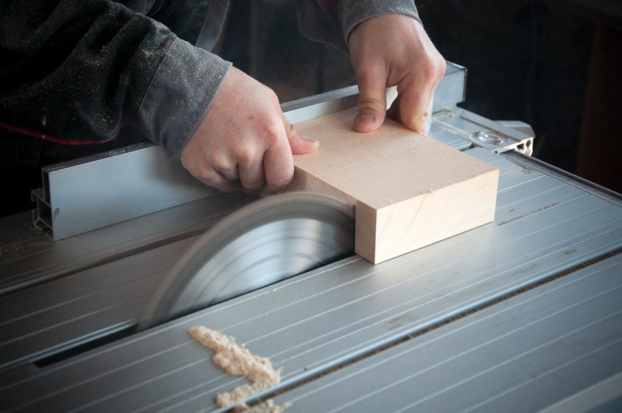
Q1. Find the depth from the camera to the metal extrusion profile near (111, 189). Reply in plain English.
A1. Measured from the camera, the metal extrusion profile near (111, 189) is 97.5cm away.

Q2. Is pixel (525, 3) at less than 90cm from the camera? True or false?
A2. false

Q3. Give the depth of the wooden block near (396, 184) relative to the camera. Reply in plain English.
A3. Along the camera's viewing axis, the wooden block near (396, 184) is 95.3cm out.

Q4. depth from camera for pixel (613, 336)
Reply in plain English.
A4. The z-distance from the camera to pixel (613, 336) is 84.0cm.

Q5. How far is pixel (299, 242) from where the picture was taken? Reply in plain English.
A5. In camera coordinates, pixel (299, 242) has a depth of 92.0cm.

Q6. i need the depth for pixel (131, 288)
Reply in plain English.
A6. The distance between the camera and pixel (131, 288) comes out to 89.5cm.

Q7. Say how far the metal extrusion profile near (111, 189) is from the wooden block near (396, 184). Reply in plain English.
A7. distance from the metal extrusion profile near (111, 189) to the wooden block near (396, 184) is roughly 26.4cm

